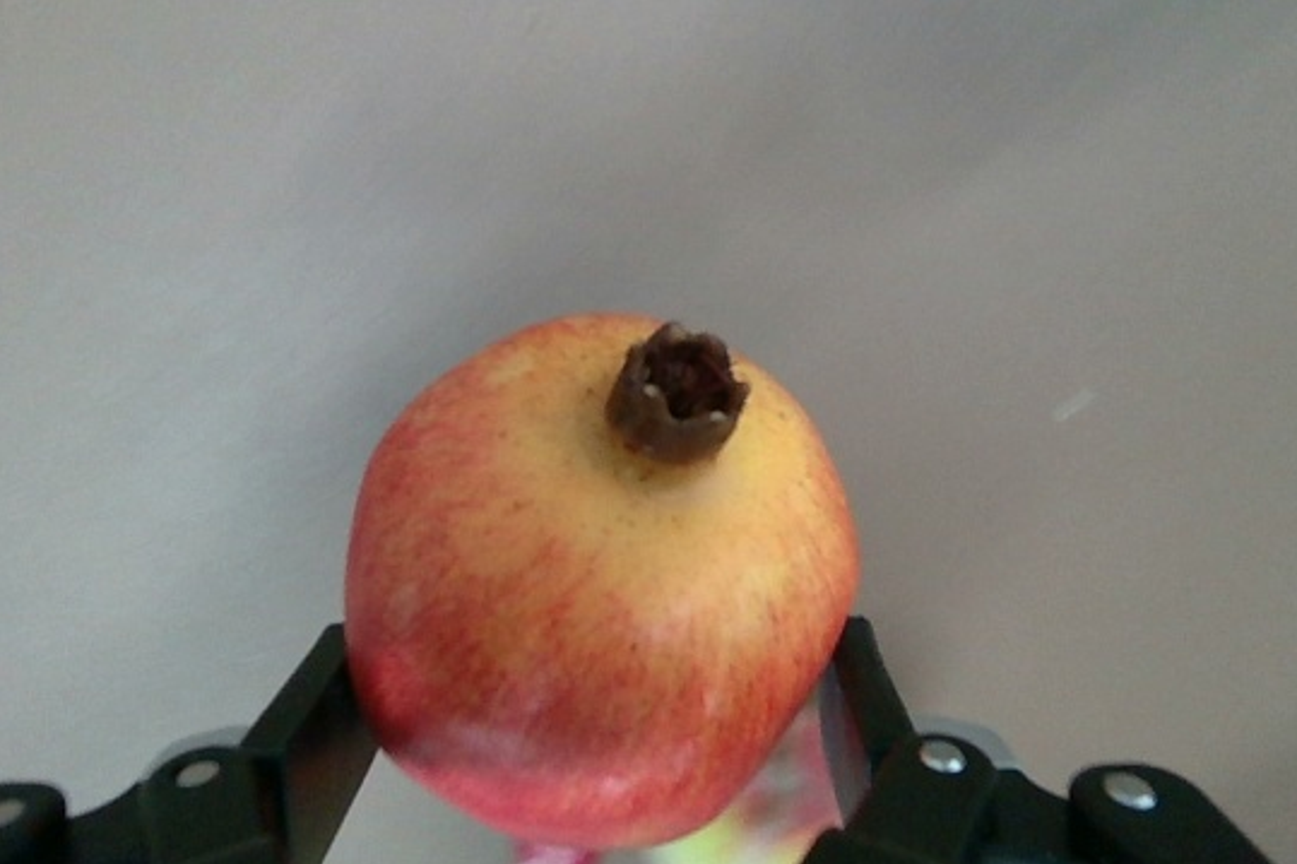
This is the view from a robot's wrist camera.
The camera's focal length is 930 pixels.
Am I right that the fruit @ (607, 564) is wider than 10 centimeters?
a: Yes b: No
b
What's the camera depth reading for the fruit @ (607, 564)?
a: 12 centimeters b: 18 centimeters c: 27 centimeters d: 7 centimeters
a
